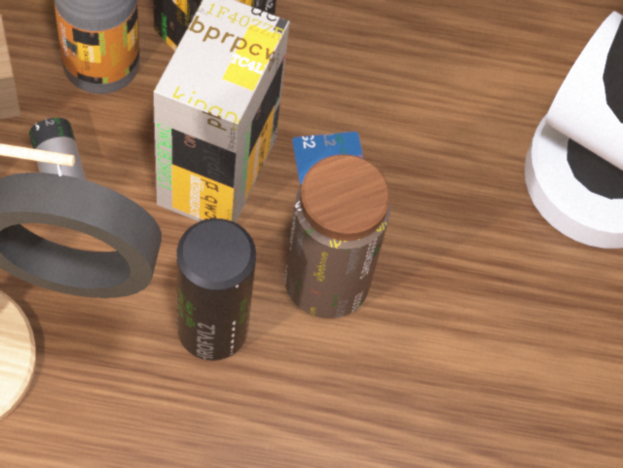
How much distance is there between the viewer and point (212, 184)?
106.3 cm

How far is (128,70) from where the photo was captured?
1157 millimetres

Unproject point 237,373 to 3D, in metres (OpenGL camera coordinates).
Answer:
(-0.055, -0.103, -1.070)

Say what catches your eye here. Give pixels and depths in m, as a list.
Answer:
- jar (336, 235): 0.973 m
- box (218, 109): 0.978 m

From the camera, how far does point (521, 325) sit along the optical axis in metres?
1.11

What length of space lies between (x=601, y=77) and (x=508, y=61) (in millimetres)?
194

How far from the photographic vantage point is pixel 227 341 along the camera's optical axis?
1042mm

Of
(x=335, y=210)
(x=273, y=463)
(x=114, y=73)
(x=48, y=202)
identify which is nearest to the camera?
(x=48, y=202)

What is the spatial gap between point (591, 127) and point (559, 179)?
9.0cm

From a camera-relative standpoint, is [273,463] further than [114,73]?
No

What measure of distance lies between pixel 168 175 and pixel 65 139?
94mm

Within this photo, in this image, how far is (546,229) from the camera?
114.6cm

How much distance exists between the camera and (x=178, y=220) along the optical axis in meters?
1.12

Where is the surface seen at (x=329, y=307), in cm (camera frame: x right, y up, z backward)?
(1.3, -5.4, -107.2)

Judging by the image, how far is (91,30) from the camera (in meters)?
1.09

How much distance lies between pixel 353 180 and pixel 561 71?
30.8 centimetres

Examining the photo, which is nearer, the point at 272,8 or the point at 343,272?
the point at 343,272

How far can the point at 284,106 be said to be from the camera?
1.18 metres
